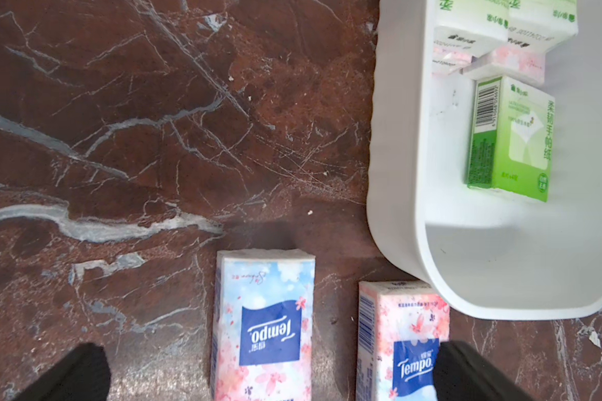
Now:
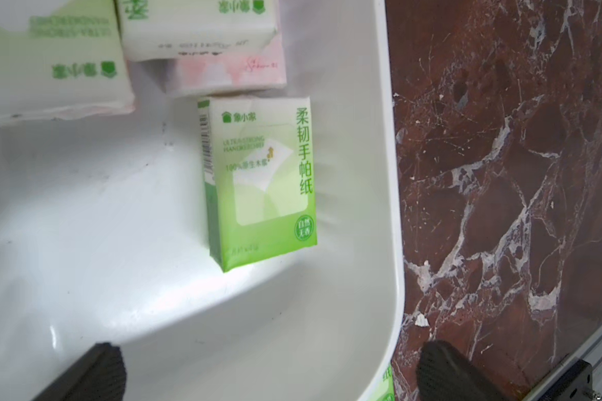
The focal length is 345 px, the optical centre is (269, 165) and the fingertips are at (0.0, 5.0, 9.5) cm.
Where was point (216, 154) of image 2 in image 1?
[502, 108]
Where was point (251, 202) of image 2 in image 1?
[517, 146]
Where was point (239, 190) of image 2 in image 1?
[513, 134]
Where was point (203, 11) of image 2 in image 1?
[545, 12]
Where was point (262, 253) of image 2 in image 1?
[517, 186]
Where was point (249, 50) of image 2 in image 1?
[535, 52]
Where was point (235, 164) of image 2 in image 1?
[513, 117]
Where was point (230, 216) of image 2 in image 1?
[504, 150]
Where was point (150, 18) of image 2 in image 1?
[520, 9]
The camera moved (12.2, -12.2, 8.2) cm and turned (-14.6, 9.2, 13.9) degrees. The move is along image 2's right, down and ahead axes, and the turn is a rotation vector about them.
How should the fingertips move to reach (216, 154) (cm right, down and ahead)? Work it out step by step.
In image 1: (502, 108)
Lens distortion: small
With the camera's turn undone = (502, 108) rotated by (14.6, -9.2, -13.9) degrees = (416, -28)
Disparity in x = 416 - 216 = 200 px
Pixels from centre = 416 - 269 = 147 px
Depth = (focal length * move right - pixels from centre * move ahead) / disparity = (345 * 12.2 - 147 * 8.2) / 200 = (4209 - 1205.4) / 200 = 3003.6 / 200 = 15.0 cm
Right of the camera = (x - centre x) * depth / focal length = (216 - 269) * 15.0 / 345 = -2.3 cm
Down from the camera = (y - centre y) * depth / focal length = (154 - 165) * 15.0 / 345 = -0.5 cm
Offset = (right, down, depth) - fingertips = (-2.3, -0.5, 15.0) - (0.0, 5.0, 9.5) = (-2.3, -5.5, 5.5) cm
Would closing now pinch that exact spot? no
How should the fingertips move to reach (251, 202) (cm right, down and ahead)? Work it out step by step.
In image 1: (517, 146)
Lens distortion: small
With the camera's turn undone = (517, 146) rotated by (14.6, -9.2, -13.9) degrees = (433, 9)
Disparity in y = 9 - 202 = -193 px
Pixels from centre = 9 - 165 = -156 px
Depth = (focal length * move down - pixels from centre * move ahead) / disparity = (345 * (-12.2) - (-156) * 8.2) / (-193) = (-4209 - (-1279.2)) / (-193) = -2929.8 / (-193) = 15.2 cm
Right of the camera = (x - centre x) * depth / focal length = (251 - 269) * 15.2 / 345 = -0.8 cm
Down from the camera = (y - centre y) * depth / focal length = (202 - 165) * 15.2 / 345 = 1.6 cm
Offset = (right, down, depth) - fingertips = (-0.8, 1.6, 15.2) - (0.0, 5.0, 9.5) = (-0.8, -3.4, 5.7) cm
Would closing now pinch that exact spot? no
